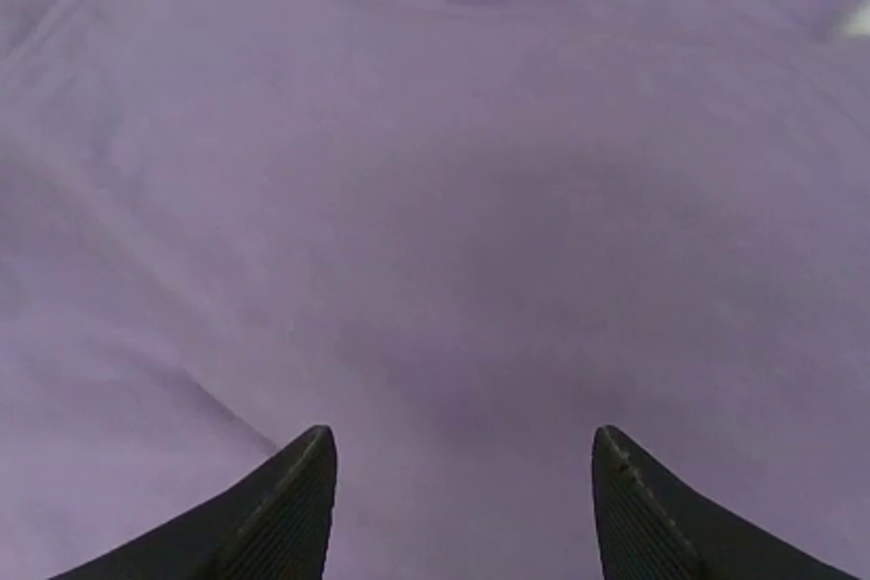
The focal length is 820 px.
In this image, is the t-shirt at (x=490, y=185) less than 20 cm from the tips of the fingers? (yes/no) yes
